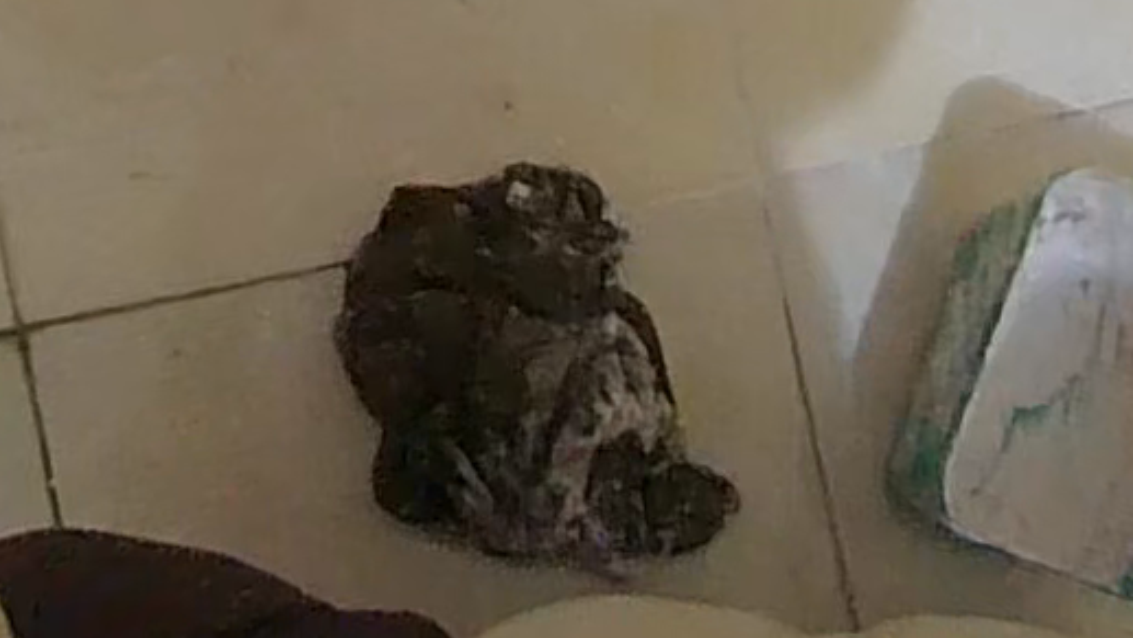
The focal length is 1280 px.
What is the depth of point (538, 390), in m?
0.63
